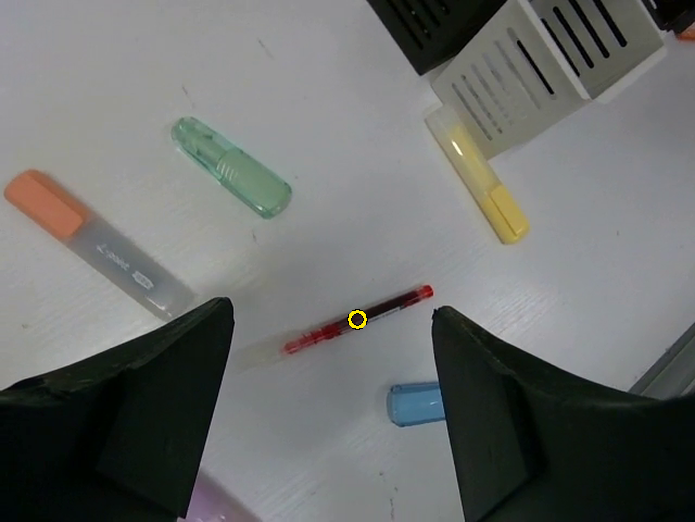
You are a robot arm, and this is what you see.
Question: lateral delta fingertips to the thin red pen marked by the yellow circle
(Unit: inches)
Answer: right by 0.5 inches

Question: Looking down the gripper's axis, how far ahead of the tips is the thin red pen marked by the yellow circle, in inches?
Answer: 2.9 inches

